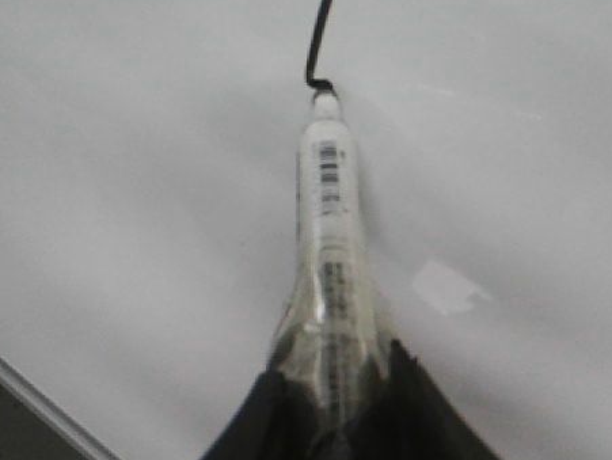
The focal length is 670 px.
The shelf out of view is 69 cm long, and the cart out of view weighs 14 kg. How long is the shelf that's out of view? 69 cm
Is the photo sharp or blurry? The photo is rather blurry, so the fine printing can't be read.
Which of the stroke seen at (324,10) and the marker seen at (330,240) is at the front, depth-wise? The marker
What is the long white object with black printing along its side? It is a marker pen, held with its tip against a white surface.
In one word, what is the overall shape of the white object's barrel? Cylindrical
